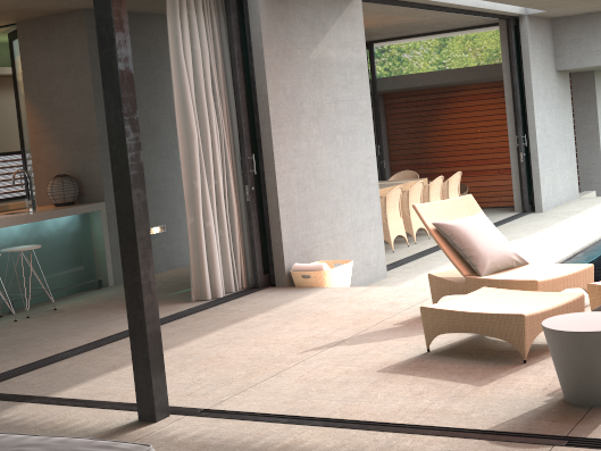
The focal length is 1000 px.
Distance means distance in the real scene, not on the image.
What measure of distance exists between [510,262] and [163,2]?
197 inches

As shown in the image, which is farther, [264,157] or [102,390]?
[264,157]

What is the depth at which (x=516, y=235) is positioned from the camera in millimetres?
14095

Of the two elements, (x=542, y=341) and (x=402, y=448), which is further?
(x=542, y=341)

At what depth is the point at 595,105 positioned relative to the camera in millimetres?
20137

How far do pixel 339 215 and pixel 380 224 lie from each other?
98 centimetres

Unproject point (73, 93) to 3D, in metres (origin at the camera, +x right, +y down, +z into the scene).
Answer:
(-2.43, -1.41, 10.65)

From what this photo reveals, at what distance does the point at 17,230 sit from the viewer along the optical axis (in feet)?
32.1

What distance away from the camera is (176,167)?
11719mm

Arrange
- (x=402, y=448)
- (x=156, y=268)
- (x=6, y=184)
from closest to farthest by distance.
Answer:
(x=402, y=448)
(x=156, y=268)
(x=6, y=184)

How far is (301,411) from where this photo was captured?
213 inches

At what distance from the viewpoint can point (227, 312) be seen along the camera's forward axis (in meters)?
8.55

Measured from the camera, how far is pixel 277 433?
500 centimetres

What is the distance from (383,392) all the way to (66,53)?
6.43 meters

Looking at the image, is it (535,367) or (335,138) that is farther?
(335,138)

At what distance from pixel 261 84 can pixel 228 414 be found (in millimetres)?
4663

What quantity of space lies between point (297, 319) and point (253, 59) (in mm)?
2797

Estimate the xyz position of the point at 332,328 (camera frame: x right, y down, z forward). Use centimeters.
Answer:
(23, 76, 748)

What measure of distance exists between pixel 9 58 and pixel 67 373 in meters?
7.32

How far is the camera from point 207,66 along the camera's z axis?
9.22 metres

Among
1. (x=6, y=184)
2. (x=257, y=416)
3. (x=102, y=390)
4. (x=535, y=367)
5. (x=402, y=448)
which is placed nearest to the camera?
(x=402, y=448)

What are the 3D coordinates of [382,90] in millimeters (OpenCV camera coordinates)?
(1587, -2628, 19431)

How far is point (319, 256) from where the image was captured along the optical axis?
1020cm
